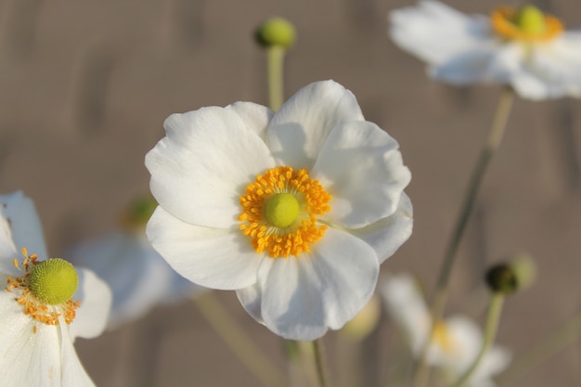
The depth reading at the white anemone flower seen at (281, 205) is 0.301 m.
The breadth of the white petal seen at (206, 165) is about 0.030 m.
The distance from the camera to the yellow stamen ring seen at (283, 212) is 0.302 m.
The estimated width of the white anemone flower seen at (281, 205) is 0.068 m.
